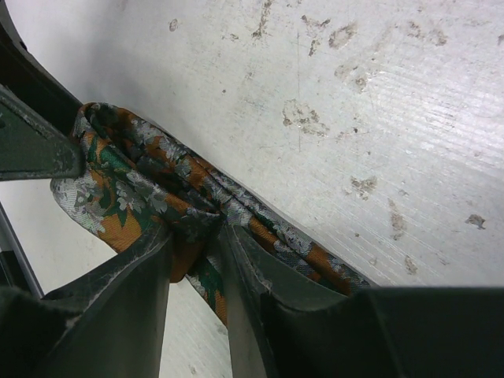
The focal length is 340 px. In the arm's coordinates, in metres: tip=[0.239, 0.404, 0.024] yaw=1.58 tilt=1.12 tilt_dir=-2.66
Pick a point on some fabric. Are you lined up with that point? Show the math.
Fabric: pixel (146, 187)
Going straight down, the gripper lands at: (196, 230)
Error right in the picture ~ -0.012 m
Error up in the picture ~ 0.018 m
Picture right, in the arm's axes = (cos(yaw), sin(yaw)) = (cos(1.58), sin(1.58)) = (-0.009, 1.000)
Picture up, in the arm's axes = (-sin(yaw), cos(yaw)) = (-1.000, -0.009)
Move = error right * picture right + error up * picture up = -0.012 * (-0.009, 1.000) + 0.018 * (-1.000, -0.009) = (-0.018, -0.012) m
Target = tip + move = (0.239, 0.404) + (-0.018, -0.012) = (0.221, 0.392) m
Distance to move = sqrt((-0.018)**2 + (-0.012)**2) = 0.022 m
Lined up (within 0.02 m)? 0.022 >= 0.02, so no
